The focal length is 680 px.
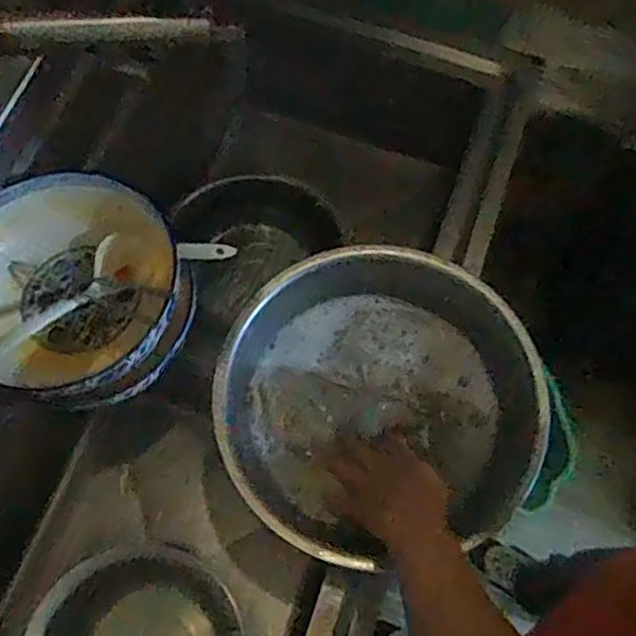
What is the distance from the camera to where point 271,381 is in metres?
0.76

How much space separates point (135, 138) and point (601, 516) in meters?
0.87

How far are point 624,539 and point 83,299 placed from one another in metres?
0.64

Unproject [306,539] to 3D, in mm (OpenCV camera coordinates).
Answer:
(-11, 210, 642)

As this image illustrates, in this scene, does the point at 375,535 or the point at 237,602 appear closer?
the point at 375,535

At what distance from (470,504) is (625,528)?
0.571ft

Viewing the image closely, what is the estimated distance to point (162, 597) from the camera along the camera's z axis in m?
0.89

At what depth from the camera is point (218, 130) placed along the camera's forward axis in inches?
43.62

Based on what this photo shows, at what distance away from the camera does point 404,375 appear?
77.6cm

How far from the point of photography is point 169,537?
3.062ft

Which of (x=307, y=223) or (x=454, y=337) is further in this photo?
(x=307, y=223)

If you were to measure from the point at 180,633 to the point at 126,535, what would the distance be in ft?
0.48

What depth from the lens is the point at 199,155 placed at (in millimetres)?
1128

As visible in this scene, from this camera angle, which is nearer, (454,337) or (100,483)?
(454,337)

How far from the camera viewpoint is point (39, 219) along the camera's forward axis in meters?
0.75

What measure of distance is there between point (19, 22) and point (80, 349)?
1.499 ft

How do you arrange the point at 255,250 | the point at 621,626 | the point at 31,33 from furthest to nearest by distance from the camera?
the point at 255,250 → the point at 621,626 → the point at 31,33

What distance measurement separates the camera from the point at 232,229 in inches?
40.91

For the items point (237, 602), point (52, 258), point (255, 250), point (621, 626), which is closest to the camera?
point (621, 626)

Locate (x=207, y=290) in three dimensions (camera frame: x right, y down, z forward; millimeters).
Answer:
(-165, -40, 1007)

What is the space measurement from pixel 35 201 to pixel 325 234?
448 millimetres

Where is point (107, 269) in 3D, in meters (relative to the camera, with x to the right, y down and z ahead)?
(-0.226, -0.052, 0.728)

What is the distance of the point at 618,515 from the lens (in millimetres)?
738
